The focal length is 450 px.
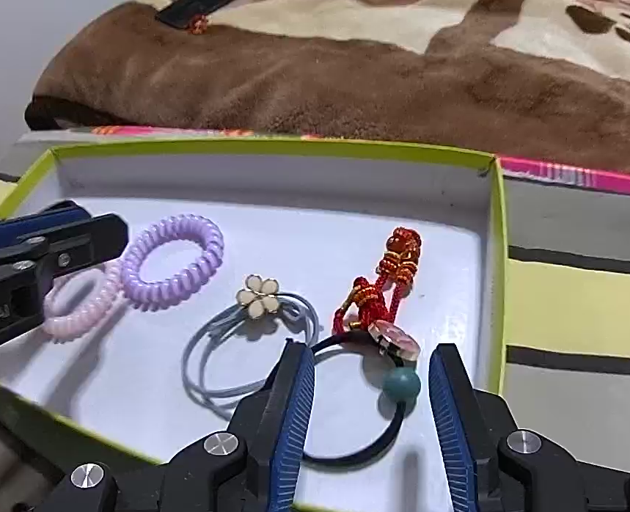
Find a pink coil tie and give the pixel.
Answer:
(88, 308)

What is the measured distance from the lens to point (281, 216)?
221 mm

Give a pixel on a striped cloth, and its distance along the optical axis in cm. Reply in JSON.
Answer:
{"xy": [628, 303], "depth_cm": 15.6}

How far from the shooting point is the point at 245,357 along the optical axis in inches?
6.74

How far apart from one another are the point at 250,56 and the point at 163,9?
0.996 ft

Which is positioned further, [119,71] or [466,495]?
[119,71]

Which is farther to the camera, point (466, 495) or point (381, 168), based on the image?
point (381, 168)

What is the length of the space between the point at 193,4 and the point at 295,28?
23.0 cm

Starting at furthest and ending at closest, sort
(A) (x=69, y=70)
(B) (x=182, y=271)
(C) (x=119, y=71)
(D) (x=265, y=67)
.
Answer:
(A) (x=69, y=70) → (C) (x=119, y=71) → (D) (x=265, y=67) → (B) (x=182, y=271)

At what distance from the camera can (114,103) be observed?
1.854ft

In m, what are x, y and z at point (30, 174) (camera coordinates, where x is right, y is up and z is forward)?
(-0.188, 0.051, 0.250)

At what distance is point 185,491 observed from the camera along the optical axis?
68 mm

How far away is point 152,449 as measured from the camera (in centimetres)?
15.2

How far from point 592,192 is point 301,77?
315 mm

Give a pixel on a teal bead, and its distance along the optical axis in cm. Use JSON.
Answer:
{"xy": [399, 387], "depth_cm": 14.3}

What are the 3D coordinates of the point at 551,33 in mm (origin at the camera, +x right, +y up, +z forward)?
(300, 292, 477)

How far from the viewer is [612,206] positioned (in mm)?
190

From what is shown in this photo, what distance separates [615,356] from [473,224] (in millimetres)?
87

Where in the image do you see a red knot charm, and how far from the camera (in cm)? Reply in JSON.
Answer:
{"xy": [397, 270], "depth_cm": 17.7}

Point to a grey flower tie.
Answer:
[254,332]

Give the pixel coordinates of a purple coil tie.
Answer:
[174, 259]

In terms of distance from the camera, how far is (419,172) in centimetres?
19.8

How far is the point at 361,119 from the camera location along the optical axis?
0.372 metres
